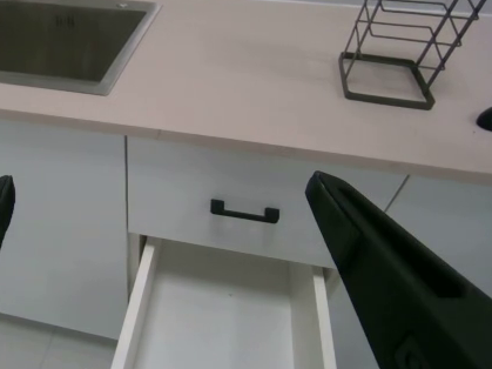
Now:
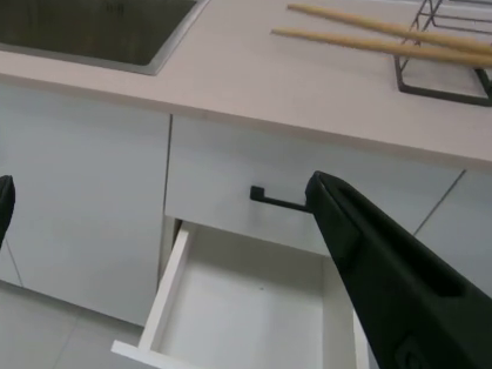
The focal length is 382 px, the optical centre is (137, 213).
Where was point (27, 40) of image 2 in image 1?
out of view
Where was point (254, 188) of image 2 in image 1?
[214, 201]
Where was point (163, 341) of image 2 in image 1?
[136, 362]
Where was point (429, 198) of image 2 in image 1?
[379, 201]
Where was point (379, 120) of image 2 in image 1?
[327, 130]
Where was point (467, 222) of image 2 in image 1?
[416, 222]
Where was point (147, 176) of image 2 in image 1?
[107, 196]
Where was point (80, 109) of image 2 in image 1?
[32, 134]
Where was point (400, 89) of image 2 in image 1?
[346, 97]
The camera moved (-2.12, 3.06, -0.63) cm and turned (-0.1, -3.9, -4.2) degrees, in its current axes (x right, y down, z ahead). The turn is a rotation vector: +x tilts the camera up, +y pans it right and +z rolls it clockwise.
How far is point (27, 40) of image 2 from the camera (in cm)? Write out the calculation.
Match in image 1: out of view, so can't triangulate
Depth ≈ 100.9 cm
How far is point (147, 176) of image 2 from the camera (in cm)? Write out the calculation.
Match in image 1: (107, 196)
Lens distortion: small
Without the rotation = (107, 196) rotated by (0.1, 3.9, 4.2) degrees = (134, 194)
Disparity in y = 194 - 176 = 18 px
Pixels from centre = 194 - 213 = -19 px
Depth = (focal length * move down - pixels from centre * move ahead) / disparity = (382 * 3.06 - (-19) * (-0.63)) / 18 = (1168.92 - 11.97) / 18 = 1156.95 / 18 = 64.3 cm
